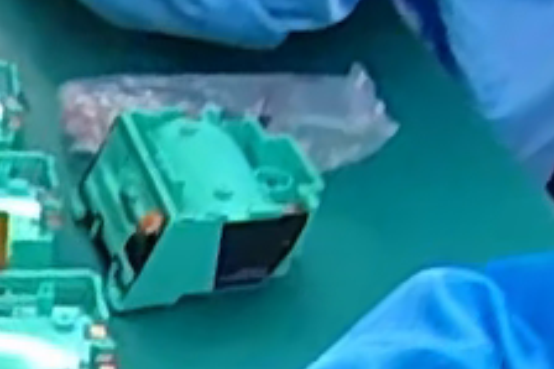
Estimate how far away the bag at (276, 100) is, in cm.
58.9
